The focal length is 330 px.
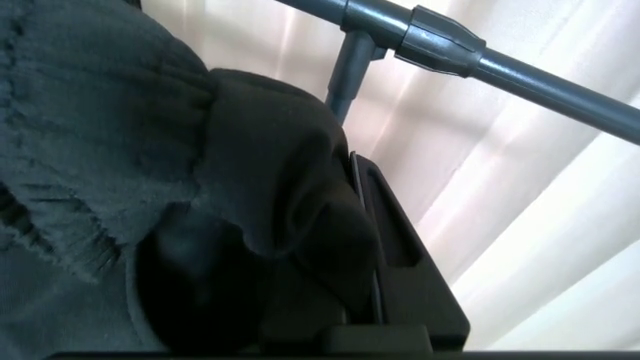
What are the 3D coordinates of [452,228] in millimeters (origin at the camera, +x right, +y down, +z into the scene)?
(257, 93, 623)

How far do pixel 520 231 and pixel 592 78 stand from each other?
289mm

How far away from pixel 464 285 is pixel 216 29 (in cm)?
69.8

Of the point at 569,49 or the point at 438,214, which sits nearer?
the point at 569,49

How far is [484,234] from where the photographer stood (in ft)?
2.00

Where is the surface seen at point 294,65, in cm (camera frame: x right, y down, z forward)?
(-3.4, -16.1, 45.7)

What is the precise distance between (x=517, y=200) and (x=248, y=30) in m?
0.51

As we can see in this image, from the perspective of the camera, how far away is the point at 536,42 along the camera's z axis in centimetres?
39.0

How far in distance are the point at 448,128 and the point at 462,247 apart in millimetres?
278

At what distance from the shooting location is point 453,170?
1.772 feet

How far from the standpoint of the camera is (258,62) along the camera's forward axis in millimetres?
474

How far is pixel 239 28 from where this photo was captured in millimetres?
455

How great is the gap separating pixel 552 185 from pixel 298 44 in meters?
0.45

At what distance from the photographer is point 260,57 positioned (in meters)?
0.47

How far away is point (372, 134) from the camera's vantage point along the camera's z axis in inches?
20.94

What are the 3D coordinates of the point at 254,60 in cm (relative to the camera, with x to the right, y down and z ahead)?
(-9.4, -17.5, 47.5)

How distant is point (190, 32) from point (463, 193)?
508 mm

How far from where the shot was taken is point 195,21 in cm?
46.3

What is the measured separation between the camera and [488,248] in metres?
0.63
